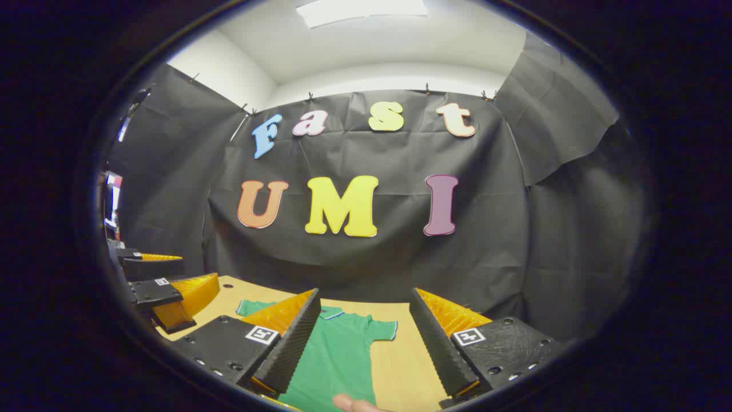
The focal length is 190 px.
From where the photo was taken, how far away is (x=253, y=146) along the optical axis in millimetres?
1007

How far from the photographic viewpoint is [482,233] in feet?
2.301

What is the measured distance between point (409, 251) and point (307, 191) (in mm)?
601

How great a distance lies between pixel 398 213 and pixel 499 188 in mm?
525

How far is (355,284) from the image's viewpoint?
79.5 cm

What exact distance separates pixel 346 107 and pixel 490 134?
2.895 feet

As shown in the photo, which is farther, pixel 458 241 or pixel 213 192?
pixel 213 192

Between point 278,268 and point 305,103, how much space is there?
4.152ft

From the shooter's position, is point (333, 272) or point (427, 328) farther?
point (333, 272)

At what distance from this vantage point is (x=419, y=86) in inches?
39.93

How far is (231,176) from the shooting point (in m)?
0.949

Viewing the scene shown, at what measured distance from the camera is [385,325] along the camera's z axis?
0.526m

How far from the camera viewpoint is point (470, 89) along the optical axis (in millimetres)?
920

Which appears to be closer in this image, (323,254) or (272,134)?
(323,254)

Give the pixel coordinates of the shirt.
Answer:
(337, 360)

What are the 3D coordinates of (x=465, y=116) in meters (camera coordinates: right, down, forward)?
(0.578, -0.640, 0.831)

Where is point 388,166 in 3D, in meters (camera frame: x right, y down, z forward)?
(0.098, -0.242, 0.847)

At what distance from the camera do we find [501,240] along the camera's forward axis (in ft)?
2.149
